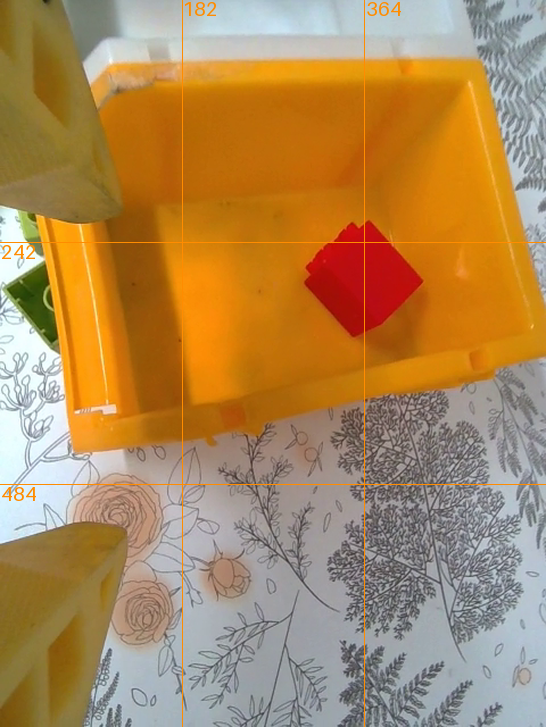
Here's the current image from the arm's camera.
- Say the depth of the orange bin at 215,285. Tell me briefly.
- 21.5 centimetres from the camera.
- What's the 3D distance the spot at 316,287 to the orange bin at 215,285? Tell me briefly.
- Close to 4.9 centimetres.
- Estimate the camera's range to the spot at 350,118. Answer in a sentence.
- That's 17.7 centimetres.
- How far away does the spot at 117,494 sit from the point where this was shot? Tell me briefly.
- About 19.6 centimetres from the camera.
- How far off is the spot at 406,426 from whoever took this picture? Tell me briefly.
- 23.0 centimetres.
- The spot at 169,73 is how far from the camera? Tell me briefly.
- Somewhere near 14.3 centimetres.
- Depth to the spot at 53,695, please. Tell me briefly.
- Around 6.5 centimetres.
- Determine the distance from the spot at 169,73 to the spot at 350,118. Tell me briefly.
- Approximately 7.3 centimetres.
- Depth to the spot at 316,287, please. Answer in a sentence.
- It's roughly 21.6 centimetres from the lens.
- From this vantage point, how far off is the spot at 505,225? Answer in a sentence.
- It's about 16.5 centimetres away.
